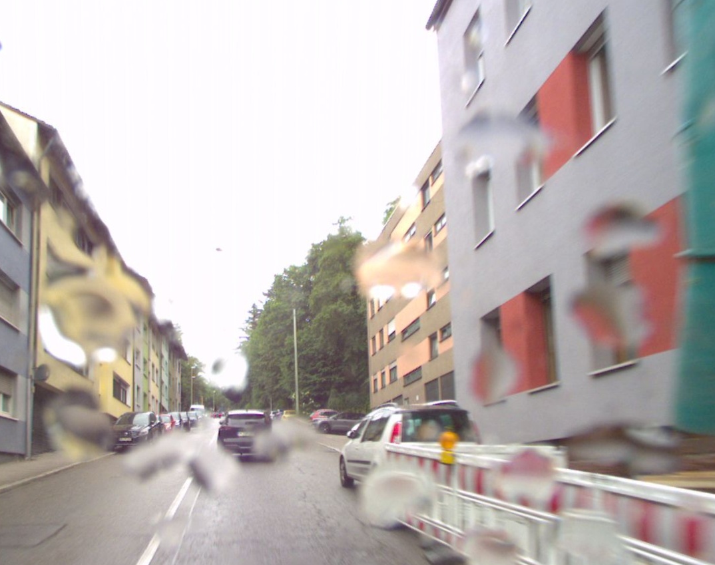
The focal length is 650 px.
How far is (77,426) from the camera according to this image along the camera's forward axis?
27028 millimetres

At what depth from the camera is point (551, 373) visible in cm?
1222

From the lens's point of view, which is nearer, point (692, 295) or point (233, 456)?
point (692, 295)

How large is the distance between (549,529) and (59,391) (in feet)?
74.7

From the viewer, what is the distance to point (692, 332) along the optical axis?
621cm

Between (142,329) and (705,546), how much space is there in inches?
1825

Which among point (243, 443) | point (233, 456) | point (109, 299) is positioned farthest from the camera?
point (109, 299)

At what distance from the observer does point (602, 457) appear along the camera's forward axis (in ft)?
33.0

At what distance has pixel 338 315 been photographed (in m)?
56.2

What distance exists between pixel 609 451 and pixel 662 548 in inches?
248

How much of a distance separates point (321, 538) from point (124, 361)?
32.8 metres

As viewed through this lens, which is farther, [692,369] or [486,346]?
[486,346]

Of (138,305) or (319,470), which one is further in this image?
(138,305)

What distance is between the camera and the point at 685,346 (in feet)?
20.4

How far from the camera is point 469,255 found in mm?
15285

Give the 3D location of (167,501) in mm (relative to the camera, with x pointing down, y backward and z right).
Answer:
(3603, -10097, -3203)

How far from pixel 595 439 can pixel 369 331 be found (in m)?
38.8

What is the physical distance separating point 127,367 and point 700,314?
3673cm

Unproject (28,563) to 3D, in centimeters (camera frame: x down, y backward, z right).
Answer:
(284, -583, -341)

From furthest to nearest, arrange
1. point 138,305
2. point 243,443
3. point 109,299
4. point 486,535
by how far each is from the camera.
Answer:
point 138,305 → point 109,299 → point 243,443 → point 486,535

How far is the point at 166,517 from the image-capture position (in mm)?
8534

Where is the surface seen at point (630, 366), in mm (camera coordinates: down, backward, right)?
(1165, -9390, 3458)

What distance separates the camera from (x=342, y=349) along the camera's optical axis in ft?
196
